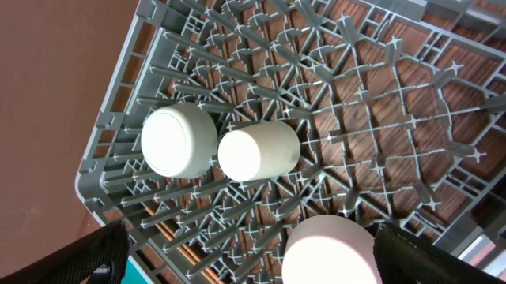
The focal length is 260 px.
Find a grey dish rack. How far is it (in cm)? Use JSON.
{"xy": [120, 188], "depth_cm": 50.0}
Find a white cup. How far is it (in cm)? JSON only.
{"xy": [258, 149], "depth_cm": 26.8}
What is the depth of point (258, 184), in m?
0.372
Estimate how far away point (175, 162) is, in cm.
34.9
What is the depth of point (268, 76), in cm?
36.3
